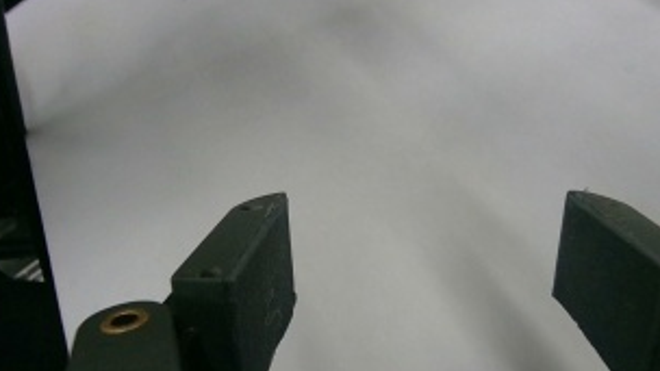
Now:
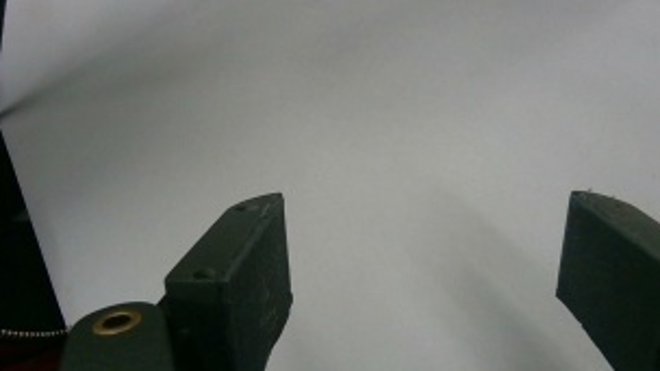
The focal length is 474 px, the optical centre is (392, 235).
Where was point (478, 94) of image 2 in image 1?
hidden
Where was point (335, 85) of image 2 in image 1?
[442, 191]
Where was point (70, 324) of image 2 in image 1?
out of view
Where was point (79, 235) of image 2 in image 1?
hidden
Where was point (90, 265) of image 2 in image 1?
out of view
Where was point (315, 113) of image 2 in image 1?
[417, 229]
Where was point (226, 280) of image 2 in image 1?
on the gripper
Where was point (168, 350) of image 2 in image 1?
on the gripper
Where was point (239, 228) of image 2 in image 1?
on the gripper
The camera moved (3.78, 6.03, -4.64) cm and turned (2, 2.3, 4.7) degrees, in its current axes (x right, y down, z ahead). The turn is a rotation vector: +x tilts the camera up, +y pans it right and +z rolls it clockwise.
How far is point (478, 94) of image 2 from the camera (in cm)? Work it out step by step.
Same point in image 1: hidden, so can't triangulate
Depth by eye ≈ 19.5 cm
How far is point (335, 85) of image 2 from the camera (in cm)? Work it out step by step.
Same point in image 1: (442, 191)
Lens distortion: small
Without the rotation = (442, 191) rotated by (-2, -2.3, -4.7) degrees = (420, 205)
Disparity in y = 205 - 85 = 120 px
Pixels from centre = 205 - 235 = -30 px
Depth = (focal length · move down - pixels from centre · move ahead) / disparity = (474 · 6.03 - (-30) · (-4.64)) / 120 = (2858.22 - 139.2) / 120 = 2719.02 / 120 = 22.7 cm
